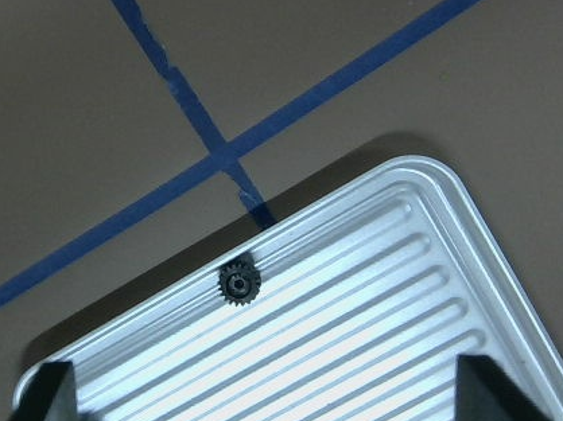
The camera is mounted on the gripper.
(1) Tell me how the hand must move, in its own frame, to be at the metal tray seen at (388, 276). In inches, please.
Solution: right 3.0in, down 1.0in, forward 6.3in
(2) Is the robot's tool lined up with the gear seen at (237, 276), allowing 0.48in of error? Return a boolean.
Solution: false
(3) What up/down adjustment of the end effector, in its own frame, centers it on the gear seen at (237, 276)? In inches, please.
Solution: down 1.0in
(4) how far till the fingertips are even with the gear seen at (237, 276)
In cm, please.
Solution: around 15.6cm
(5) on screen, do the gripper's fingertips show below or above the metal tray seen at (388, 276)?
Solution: below
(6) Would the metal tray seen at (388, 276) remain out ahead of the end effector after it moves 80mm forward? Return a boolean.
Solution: true
